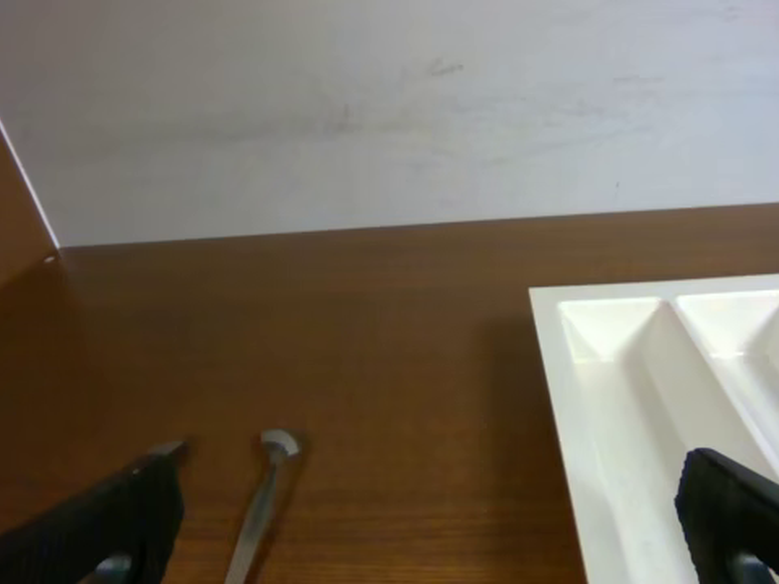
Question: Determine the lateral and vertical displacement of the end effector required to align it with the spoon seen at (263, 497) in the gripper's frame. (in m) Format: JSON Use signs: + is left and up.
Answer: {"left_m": 0.097, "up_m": -0.165}

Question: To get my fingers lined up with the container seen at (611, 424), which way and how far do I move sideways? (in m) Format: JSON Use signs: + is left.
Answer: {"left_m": -0.112}

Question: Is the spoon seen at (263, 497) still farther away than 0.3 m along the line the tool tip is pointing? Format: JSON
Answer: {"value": false}

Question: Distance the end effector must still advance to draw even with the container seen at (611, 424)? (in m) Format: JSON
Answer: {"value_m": 0.191}

